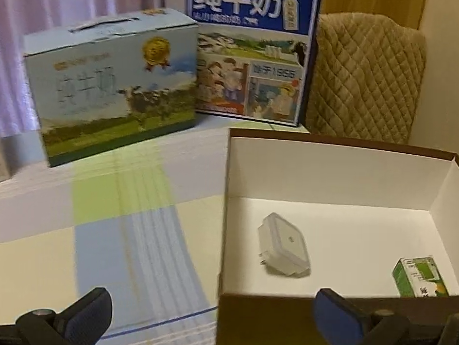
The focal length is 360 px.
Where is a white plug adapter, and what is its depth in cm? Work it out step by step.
Location: (283, 245)
Endpoints: (275, 212), (289, 277)
Size in the image = sqrt((289 - 275)^2 + (277 - 212)^2) = 66 px
Physical size: about 7.9 cm
Depth = focal length * physical size / size in the image = 360 * 7.9 / 66 = 43.1 cm
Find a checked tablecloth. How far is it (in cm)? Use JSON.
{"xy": [29, 236], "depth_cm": 45.8}
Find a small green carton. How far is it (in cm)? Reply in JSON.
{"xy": [419, 278], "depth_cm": 39.1}
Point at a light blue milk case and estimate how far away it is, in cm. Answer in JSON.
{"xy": [113, 85], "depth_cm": 52.6}
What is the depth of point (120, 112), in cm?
56.4
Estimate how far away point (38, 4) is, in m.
1.14
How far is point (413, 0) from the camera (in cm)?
74.0
